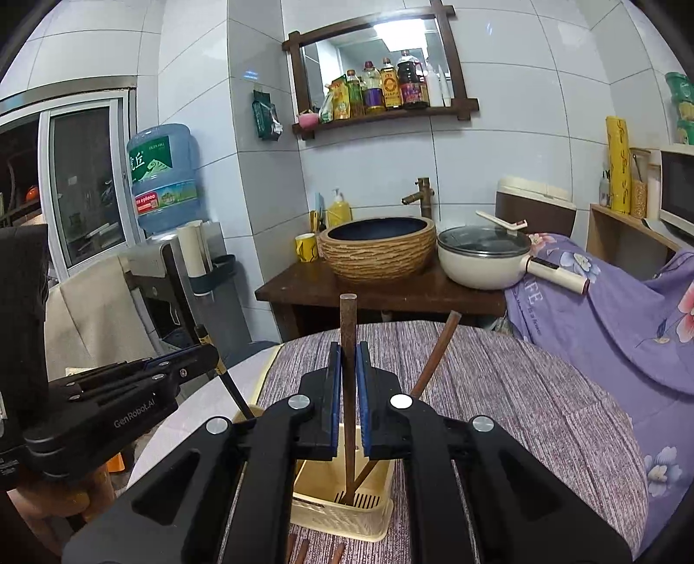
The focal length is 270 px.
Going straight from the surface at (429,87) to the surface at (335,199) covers 60.8 centimeters.
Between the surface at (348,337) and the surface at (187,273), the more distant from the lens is the surface at (187,273).
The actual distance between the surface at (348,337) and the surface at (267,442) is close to 7.0 centimeters.
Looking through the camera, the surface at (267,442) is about 5.7 centimeters away.
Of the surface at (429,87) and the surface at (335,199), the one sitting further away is the surface at (335,199).
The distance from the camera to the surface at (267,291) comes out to 88.3 centimeters.
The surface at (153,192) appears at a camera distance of 69.0 centimeters.
